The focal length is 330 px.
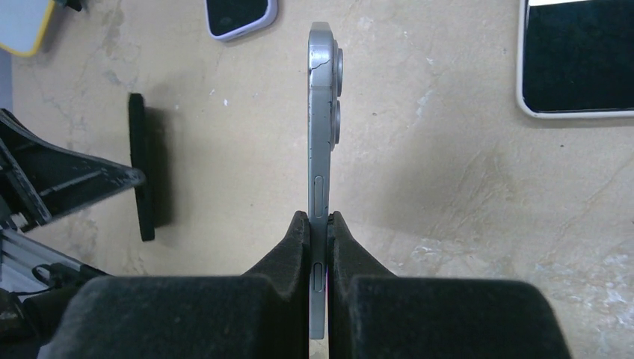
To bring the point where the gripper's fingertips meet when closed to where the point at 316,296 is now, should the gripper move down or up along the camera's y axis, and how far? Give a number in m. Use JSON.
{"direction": "down", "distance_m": 0.026}

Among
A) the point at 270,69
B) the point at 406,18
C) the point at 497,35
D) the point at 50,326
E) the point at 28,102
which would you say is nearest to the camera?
the point at 497,35

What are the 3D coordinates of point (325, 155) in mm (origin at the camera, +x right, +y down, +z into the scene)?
(1, -10, 109)

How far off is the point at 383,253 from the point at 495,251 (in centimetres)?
7.8

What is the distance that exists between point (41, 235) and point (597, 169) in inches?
27.94

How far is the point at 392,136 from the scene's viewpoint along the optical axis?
0.790 feet

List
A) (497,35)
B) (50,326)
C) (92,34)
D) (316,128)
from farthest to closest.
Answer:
(92,34)
(50,326)
(497,35)
(316,128)

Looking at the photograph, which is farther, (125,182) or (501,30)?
(125,182)

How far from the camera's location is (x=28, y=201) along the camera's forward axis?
24.7 centimetres

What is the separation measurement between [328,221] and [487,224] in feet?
0.457

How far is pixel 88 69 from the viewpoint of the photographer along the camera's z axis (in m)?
0.422

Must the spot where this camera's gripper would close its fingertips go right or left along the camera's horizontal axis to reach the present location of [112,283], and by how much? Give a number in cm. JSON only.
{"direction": "left", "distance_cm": 2.1}

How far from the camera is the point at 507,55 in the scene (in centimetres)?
20.3

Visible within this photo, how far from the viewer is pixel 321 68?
0.098 metres

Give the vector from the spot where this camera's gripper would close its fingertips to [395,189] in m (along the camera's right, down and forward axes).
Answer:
(0.055, -0.012, 0.093)

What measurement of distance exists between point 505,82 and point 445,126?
0.044m

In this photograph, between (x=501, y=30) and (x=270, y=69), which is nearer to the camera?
(x=501, y=30)

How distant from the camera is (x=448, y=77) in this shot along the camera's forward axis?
0.220m

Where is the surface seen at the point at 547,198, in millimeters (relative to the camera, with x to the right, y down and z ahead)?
(139, 8, 198)

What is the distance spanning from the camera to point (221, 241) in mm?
332

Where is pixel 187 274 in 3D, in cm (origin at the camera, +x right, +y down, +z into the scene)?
(-15.2, 9.9, 36.1)

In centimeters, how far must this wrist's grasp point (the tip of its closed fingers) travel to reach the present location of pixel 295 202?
13.7

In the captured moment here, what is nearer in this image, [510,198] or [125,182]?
[510,198]

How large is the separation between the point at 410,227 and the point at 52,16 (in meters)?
0.562

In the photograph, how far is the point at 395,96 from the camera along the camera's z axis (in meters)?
0.238

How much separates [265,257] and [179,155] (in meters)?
0.298

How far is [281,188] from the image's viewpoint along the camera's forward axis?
29.1 centimetres
